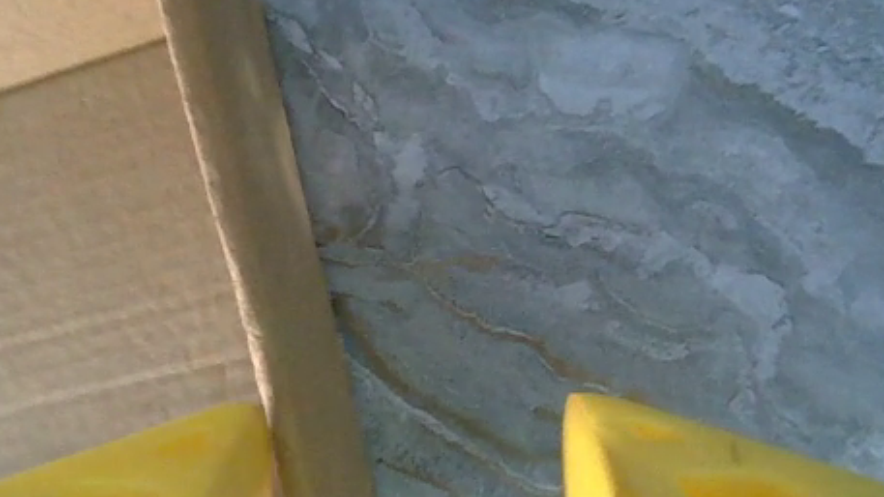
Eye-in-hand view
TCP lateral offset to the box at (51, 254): left 0.07 metres
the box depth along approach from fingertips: 0.05 metres
